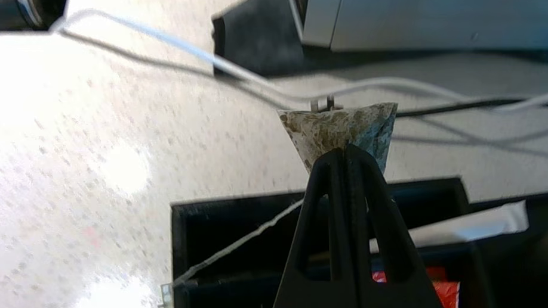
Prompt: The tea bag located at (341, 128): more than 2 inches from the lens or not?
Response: Yes.

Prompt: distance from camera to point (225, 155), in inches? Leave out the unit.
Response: 12.9

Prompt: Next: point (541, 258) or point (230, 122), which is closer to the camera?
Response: point (541, 258)

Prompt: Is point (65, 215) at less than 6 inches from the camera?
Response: No.

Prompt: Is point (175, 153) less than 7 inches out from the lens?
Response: No.

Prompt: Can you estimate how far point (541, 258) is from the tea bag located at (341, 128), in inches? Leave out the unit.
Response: 6.8

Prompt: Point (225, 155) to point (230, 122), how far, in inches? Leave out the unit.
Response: 1.4

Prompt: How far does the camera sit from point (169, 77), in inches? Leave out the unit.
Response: 14.7

